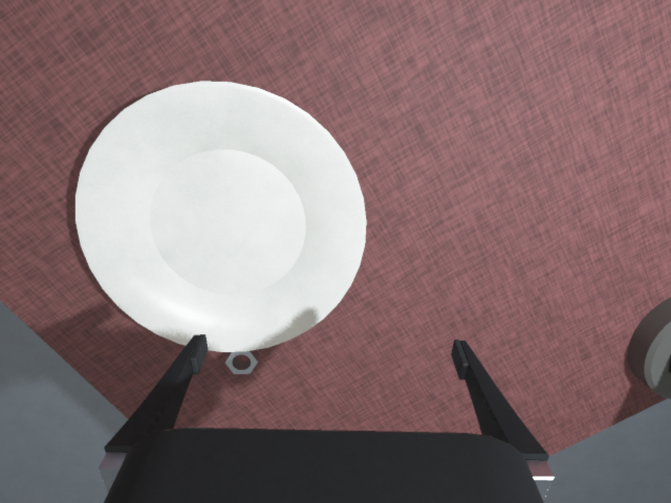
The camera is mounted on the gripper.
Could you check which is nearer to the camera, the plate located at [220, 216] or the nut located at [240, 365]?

the plate

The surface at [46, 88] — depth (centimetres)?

22.6 centimetres

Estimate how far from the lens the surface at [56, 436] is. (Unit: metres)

1.130 metres

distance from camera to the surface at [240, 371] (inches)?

11.5 inches

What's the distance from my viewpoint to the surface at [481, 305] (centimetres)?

30.2 centimetres

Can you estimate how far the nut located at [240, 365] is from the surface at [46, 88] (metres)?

0.203 metres

